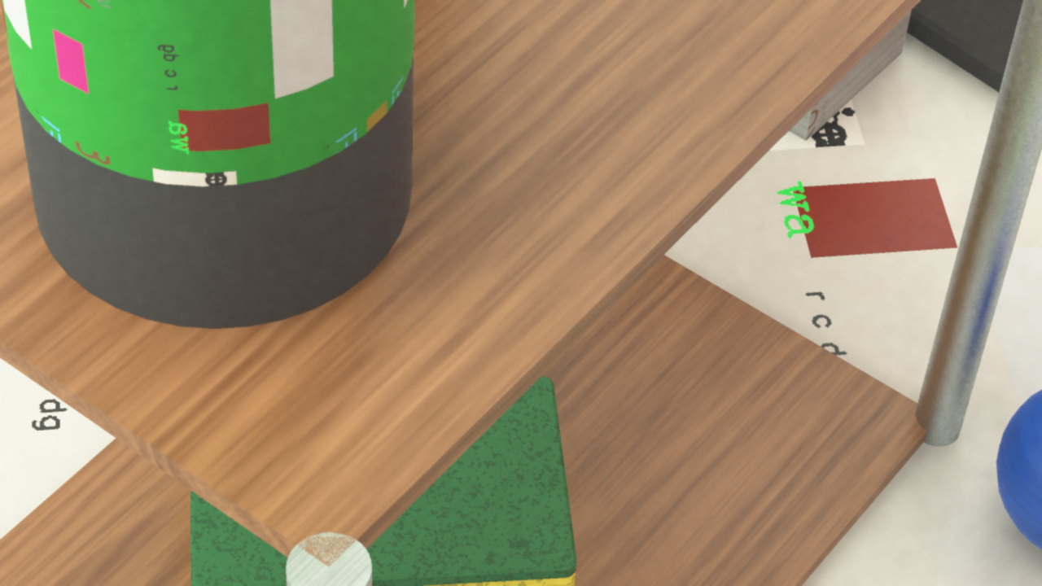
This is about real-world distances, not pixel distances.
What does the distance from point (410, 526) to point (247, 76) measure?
301 millimetres

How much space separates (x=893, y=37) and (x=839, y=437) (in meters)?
0.177

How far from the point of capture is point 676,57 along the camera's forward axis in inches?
20.75

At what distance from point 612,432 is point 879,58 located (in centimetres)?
19.5

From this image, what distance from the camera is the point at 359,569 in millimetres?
437

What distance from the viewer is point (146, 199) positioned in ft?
1.465

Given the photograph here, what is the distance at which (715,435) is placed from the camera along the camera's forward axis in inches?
30.13

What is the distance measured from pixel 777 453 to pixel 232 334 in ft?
1.060

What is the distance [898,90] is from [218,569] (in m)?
0.325

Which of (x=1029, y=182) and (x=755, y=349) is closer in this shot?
(x=1029, y=182)

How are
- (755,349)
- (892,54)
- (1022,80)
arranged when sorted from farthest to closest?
1. (892,54)
2. (755,349)
3. (1022,80)

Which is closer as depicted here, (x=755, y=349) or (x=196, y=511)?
(x=196, y=511)

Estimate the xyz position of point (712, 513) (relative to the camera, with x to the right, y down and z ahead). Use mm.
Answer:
(58, 67, 746)

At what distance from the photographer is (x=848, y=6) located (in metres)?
0.540

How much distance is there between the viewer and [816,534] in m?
0.742

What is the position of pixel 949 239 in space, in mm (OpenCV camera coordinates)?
(145, -18, 832)

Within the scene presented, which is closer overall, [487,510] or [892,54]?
[487,510]

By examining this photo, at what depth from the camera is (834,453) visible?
2.502 feet

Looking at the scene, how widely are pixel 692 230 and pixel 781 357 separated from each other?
0.065 m

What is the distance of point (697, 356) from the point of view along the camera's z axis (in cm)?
78.6

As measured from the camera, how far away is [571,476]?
2.470ft

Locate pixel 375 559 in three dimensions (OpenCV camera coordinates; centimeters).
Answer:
(-4.1, 7.6, 69.7)

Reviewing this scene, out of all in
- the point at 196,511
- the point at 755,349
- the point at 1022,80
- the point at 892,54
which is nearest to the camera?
the point at 1022,80
